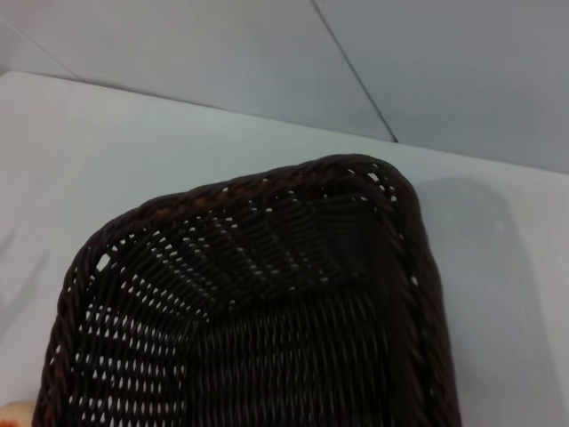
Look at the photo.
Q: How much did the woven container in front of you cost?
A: Can't tell from the photo.
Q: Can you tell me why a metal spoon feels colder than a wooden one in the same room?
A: Metal conducts heat away from the skin faster than wood does.
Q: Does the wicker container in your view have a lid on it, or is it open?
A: It's open.
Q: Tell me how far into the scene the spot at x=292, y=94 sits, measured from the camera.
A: Approx. 37.6 centimeters
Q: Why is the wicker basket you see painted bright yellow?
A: It isn't yellow; it's dark brown.
